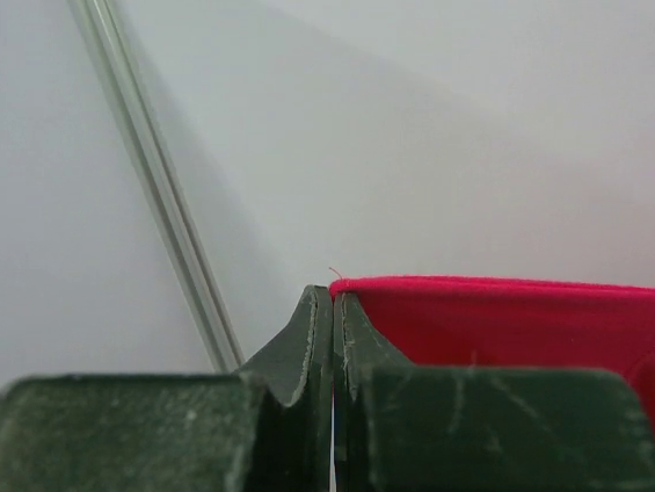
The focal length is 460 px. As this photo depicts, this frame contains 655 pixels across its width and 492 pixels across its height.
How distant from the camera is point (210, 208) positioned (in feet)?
1.747

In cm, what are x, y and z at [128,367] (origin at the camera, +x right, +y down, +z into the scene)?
(-20.7, 12.6, 47.9)

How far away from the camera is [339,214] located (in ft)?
1.621

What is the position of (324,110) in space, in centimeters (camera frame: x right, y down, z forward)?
(-0.3, -13.6, 45.9)

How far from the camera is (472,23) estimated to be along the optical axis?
0.400m

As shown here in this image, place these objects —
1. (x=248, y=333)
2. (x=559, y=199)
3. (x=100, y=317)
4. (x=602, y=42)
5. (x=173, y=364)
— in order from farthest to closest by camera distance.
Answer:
(x=248, y=333), (x=173, y=364), (x=100, y=317), (x=559, y=199), (x=602, y=42)

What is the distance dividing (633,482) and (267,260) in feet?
1.700

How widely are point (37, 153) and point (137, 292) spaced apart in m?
0.166

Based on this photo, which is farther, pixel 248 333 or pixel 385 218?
pixel 248 333

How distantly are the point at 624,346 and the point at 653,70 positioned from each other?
0.996 feet

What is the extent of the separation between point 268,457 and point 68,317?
0.468 metres

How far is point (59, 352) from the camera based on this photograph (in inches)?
16.95

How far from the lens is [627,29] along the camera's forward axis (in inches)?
14.62

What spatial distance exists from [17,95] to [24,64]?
1.25 inches

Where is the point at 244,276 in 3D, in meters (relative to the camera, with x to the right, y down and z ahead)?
(-0.101, 0.037, 0.556)

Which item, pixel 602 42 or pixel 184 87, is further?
pixel 184 87

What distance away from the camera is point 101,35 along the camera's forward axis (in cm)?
47.2

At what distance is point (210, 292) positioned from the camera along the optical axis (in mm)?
554

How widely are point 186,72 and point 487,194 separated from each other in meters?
0.337

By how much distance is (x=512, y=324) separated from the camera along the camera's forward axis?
181 mm

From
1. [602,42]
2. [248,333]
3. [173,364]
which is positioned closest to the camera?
[602,42]

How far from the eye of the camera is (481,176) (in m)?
0.441

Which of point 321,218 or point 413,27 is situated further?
point 321,218
